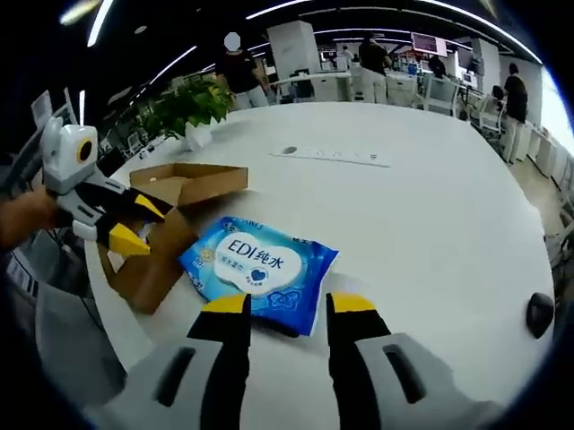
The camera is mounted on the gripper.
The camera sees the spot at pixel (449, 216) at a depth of 225 millimetres.
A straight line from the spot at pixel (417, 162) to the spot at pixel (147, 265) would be 531 millimetres long.
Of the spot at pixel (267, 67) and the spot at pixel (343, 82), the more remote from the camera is the spot at pixel (267, 67).
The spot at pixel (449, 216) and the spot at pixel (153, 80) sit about 7361 millimetres from each other.
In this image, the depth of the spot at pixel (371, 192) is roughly 302 millimetres.
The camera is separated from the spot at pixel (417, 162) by 340 millimetres.
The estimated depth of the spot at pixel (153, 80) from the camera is 3861 millimetres.
